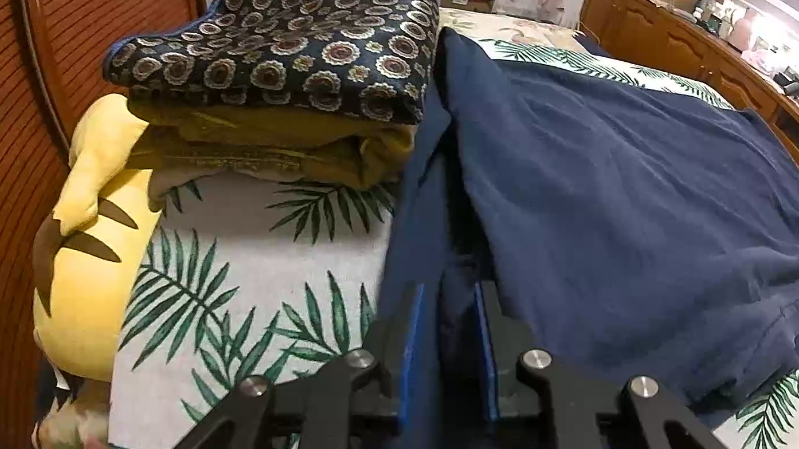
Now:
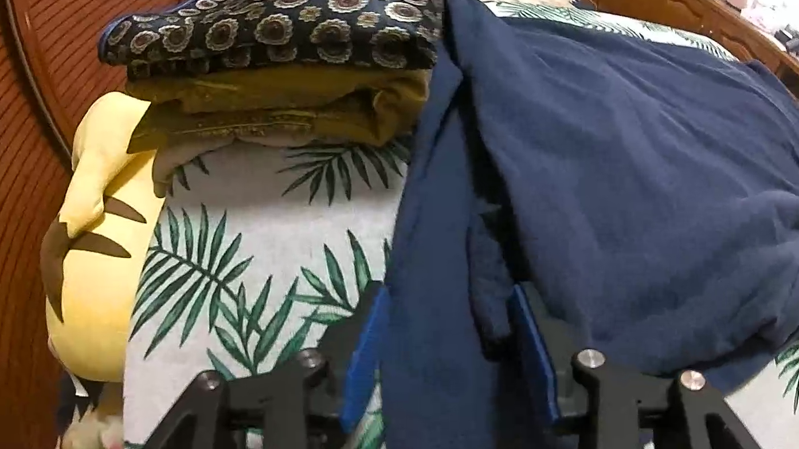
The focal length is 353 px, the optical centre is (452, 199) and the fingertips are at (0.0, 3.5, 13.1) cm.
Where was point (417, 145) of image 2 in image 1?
[399, 193]
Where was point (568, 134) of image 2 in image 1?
[548, 186]
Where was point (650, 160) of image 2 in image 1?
[627, 215]
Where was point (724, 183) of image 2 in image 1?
[702, 239]
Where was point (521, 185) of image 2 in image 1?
[498, 232]
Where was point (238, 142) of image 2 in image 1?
[231, 172]
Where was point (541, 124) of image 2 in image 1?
[522, 174]
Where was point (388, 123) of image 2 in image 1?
[373, 169]
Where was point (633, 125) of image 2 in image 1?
[613, 179]
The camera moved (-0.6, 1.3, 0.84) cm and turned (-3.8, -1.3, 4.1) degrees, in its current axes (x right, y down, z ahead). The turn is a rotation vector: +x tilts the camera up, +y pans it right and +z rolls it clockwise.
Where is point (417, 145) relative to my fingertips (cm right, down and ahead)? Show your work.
In image 1: (399, 193)
Lens distortion: small
With the camera's turn undone = (399, 193) rotated by (3.8, 1.3, -4.1) degrees = (406, 173)
Parallax in y = 173 − 145 = 28 px
Pixels from centre = 173 − 199 = -26 px
Depth = (focal length × move down − pixels from centre × move ahead) / parallax = (353 × 1.3 − (-26) × 0.84) / 28 = (458.9 − (-21.84)) / 28 = 480.74 / 28 = 17.2 cm
Right of the camera = (x − centre x) × depth / focal length = (417 − 452) × 17.2 / 353 = -1.7 cm
Down from the camera = (y − centre y) × depth / focal length = (145 − 199) × 17.2 / 353 = -2.6 cm
Offset = (right, down, depth) − fingertips = (-1.7, -2.6, 17.2) − (0.0, 3.5, 13.1) = (-1.7, -6.1, 4.1) cm
Between the fingers? no
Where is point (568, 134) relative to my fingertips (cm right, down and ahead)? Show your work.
In image 1: (548, 186)
Lens distortion: too large to triangulate
Estimated depth ≈ 17.3 cm
Right of the camera ≈ 6.0 cm
Down from the camera ≈ -3.4 cm
Offset = (right, down, depth) − fingertips = (6.0, -3.4, 17.3) − (0.0, 3.5, 13.1) = (6.0, -6.9, 4.2) cm
Between the fingers? no
